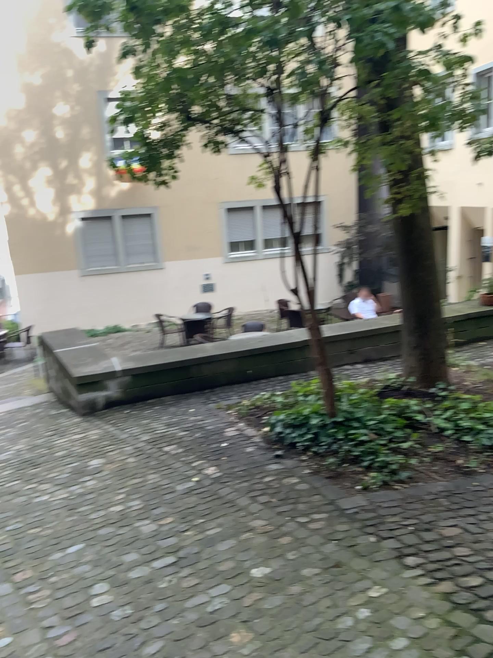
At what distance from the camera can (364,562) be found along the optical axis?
8.18 feet

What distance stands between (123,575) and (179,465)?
4.31ft

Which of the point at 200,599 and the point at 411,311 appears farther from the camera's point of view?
the point at 411,311

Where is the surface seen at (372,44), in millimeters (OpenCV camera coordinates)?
(607, -1328, 2621)

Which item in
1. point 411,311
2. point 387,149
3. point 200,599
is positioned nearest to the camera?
point 200,599

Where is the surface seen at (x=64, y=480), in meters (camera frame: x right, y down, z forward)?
(-1.25, 1.09, 3.78)

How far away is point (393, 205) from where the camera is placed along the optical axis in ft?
14.8

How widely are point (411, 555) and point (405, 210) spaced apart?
285 cm

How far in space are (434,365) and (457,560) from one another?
8.25 feet

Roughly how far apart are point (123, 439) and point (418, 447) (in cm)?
232

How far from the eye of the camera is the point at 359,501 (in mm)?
3109

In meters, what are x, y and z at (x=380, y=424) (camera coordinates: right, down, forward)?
(0.99, 0.75, 4.04)

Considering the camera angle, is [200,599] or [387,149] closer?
[200,599]

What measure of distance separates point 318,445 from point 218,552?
1400 millimetres

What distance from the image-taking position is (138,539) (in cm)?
287

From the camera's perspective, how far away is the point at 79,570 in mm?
2629

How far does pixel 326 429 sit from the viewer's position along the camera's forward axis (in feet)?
13.1

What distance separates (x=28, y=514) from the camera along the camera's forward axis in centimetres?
331

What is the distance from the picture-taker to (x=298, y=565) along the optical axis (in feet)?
8.27

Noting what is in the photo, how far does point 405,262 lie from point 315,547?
2714mm

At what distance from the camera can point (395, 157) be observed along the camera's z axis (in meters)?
4.02

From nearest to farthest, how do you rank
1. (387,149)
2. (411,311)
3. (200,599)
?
(200,599) → (387,149) → (411,311)
